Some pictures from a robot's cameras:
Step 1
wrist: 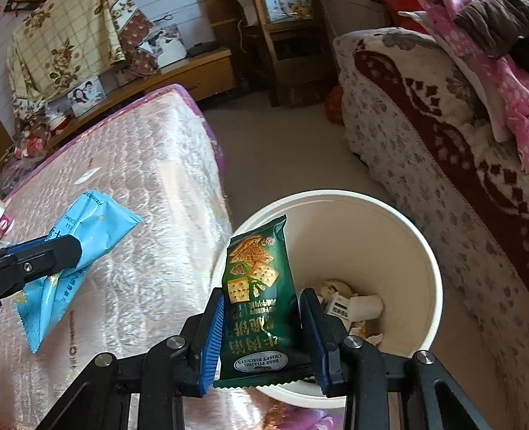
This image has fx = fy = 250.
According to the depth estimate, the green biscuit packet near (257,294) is 10.5 cm from the camera.
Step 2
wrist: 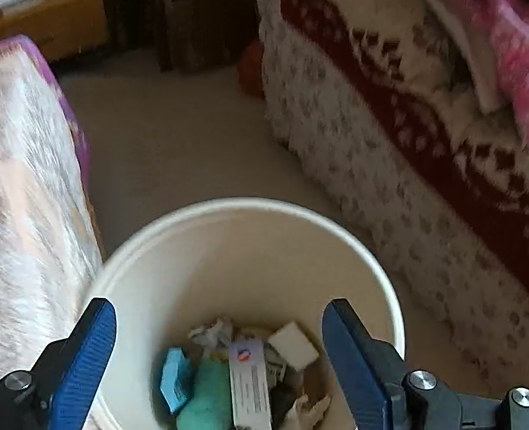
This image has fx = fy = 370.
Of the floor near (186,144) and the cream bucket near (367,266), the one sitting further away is the floor.
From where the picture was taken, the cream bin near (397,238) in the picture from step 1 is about 29.2 cm away.
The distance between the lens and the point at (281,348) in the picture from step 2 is 44.9 cm.
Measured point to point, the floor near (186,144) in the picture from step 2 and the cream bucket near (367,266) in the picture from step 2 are 84.1 cm apart.
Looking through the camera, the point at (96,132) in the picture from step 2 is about 111.9 cm away.
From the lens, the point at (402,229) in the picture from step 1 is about 27.8 cm away.
